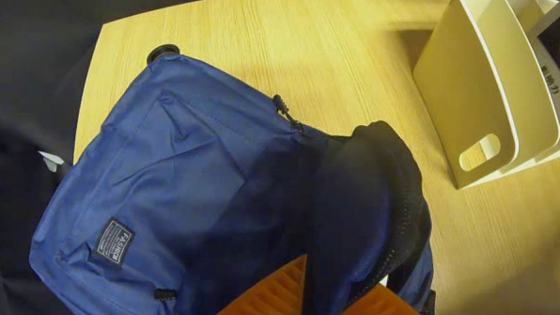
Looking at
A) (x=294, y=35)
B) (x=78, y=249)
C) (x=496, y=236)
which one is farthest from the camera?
(x=294, y=35)

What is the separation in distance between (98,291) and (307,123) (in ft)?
1.113

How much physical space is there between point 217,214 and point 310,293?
178 millimetres

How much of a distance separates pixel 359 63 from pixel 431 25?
202 mm

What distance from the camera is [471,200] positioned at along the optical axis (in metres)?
0.352

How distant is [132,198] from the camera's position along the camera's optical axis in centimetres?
26.6

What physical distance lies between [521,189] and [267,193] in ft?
1.264

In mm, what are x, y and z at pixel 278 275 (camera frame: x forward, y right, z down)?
(127, -2, 60)

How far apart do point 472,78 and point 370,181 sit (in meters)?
0.222

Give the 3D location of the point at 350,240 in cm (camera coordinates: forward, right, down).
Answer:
(12.2, 2.9, 4.1)

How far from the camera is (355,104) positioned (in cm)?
40.9

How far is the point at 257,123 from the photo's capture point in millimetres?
296

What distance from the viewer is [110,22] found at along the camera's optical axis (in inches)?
17.32

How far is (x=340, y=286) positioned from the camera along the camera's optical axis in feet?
0.349

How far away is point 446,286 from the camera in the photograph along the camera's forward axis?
0.313 m

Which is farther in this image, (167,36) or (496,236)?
(167,36)

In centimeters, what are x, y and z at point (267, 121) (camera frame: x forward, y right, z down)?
(29.7, -1.3, -4.0)

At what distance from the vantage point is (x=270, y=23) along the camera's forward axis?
46.4cm

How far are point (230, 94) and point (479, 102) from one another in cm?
25.7

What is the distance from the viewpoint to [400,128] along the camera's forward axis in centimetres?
39.5

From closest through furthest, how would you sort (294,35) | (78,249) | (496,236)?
(78,249)
(496,236)
(294,35)

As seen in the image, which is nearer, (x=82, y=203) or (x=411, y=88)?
(x=82, y=203)
